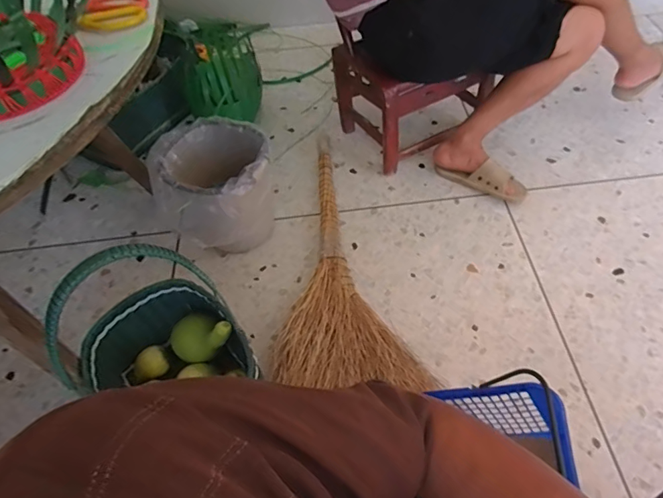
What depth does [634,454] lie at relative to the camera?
0.83 metres

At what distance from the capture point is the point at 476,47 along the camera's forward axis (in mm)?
1053

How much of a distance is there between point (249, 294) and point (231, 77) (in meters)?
0.70

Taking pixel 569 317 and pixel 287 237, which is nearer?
pixel 569 317

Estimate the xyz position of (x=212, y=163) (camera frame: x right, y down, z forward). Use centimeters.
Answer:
(-28.2, -20.4, 110.5)

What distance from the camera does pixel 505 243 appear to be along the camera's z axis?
1146 millimetres

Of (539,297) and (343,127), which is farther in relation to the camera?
(343,127)

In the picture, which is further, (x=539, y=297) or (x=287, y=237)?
(x=287, y=237)

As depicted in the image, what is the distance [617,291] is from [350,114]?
2.945ft

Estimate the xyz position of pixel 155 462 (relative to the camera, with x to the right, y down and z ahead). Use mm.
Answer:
(-67, 82, 179)

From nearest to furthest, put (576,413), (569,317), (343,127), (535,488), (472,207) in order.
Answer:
(535,488), (576,413), (569,317), (472,207), (343,127)

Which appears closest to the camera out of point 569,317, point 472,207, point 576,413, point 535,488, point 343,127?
point 535,488

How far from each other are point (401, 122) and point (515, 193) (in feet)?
1.38

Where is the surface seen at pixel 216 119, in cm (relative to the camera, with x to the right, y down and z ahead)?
(-27.5, -31.0, 111.2)

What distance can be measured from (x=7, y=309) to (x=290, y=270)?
0.59 metres

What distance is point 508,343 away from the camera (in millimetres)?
981

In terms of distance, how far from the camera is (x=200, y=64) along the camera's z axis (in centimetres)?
133.3

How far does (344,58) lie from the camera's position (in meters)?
1.24

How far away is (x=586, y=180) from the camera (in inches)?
49.12

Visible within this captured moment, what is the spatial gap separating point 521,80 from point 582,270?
504 millimetres

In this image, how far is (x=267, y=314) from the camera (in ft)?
3.63

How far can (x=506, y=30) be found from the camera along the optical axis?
1026 millimetres

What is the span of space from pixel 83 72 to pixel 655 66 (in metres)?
1.40
